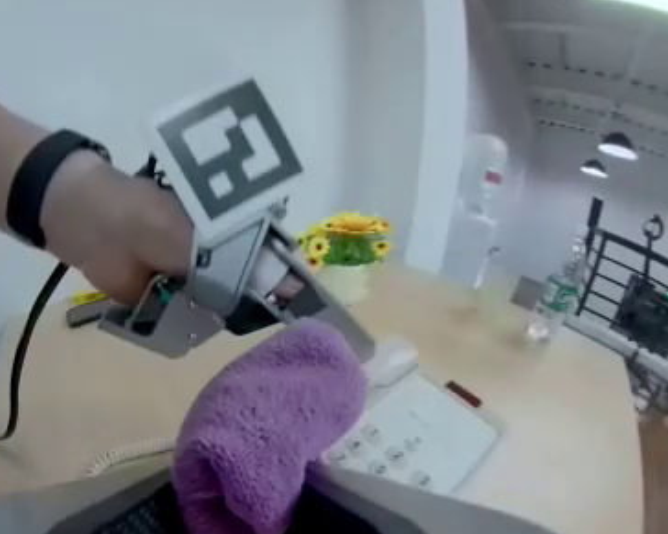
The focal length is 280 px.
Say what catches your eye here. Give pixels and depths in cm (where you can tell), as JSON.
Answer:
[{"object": "telephone", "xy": [426, 437], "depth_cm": 21.5}, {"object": "coiled cord", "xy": [127, 454]}]

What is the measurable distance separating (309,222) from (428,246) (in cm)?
66.3

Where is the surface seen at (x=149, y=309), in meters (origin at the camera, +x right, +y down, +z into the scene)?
(-0.108, 0.022, 0.139)

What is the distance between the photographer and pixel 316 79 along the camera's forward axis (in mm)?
952

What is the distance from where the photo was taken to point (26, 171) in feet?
0.293

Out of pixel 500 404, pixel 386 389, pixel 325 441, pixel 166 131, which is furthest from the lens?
pixel 500 404

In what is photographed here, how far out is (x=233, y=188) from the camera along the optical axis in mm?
119

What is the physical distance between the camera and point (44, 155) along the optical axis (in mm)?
96

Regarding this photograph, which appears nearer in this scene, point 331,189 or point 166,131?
point 166,131

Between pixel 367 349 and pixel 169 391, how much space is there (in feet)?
0.828

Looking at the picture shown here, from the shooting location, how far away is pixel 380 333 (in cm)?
48.2

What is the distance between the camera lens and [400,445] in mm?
209

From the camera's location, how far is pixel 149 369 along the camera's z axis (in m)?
0.299

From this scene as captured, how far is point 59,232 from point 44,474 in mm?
253

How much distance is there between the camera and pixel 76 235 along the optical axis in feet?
0.356

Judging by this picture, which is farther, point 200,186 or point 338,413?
point 200,186

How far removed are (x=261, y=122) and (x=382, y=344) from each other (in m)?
0.271

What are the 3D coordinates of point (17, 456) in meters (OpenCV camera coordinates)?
(-0.321, 0.188, 0.119)
